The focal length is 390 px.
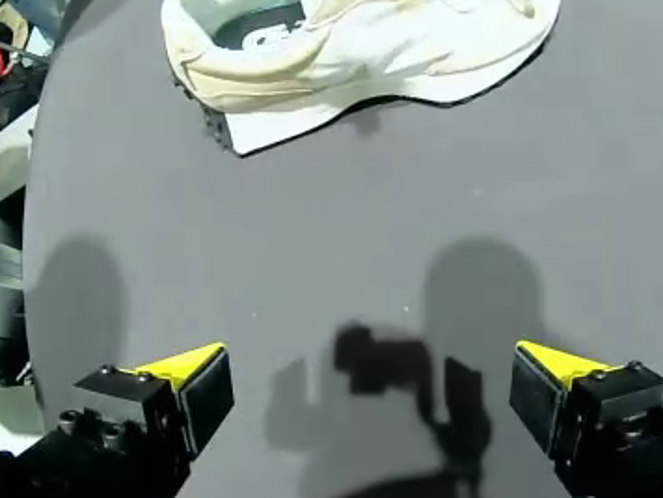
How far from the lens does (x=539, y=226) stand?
228 mm

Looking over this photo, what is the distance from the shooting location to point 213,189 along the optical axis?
0.922 ft

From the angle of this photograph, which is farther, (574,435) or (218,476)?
(218,476)

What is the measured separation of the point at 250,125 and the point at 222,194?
5.4 centimetres

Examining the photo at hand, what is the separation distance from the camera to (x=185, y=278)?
27.0 centimetres

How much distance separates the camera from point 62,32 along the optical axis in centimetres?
39.5

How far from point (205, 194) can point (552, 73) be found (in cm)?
28.0

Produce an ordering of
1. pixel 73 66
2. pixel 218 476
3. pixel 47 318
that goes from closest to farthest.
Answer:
pixel 218 476, pixel 47 318, pixel 73 66

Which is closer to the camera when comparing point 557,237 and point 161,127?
point 557,237

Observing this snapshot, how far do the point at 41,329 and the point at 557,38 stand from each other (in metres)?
0.524

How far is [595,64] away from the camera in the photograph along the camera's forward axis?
9.43 inches

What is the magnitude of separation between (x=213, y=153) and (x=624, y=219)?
305 millimetres

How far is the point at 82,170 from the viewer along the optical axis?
31.8cm

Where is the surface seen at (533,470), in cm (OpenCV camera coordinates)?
(12.1, 14.4, 19.6)

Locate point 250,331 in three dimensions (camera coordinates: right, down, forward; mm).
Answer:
(-54, 54, 253)

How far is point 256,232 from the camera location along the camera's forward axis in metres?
0.267

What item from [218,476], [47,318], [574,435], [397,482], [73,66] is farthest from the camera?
[73,66]

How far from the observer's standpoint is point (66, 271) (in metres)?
0.298

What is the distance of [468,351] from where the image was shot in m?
0.222

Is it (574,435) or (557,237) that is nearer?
(574,435)

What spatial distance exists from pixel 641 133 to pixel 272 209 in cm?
28.3

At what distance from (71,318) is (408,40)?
0.340 metres

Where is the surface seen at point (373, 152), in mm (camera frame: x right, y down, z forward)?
(28, -66, 262)
